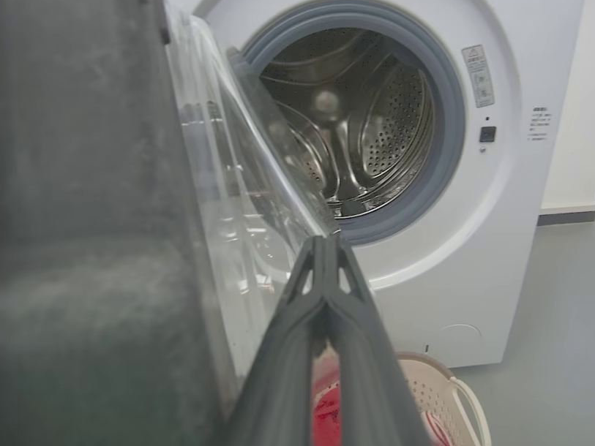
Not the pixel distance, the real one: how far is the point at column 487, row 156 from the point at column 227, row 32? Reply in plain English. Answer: The real-world distance between the point at column 487, row 156 and the point at column 227, row 32 is approximately 39.1 centimetres.
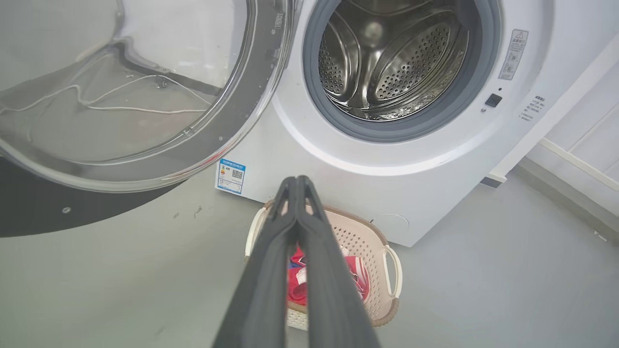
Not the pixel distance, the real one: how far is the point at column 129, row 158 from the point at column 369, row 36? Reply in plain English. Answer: The real-world distance between the point at column 129, row 158 and the point at column 369, row 36 is approximately 73.9 centimetres.
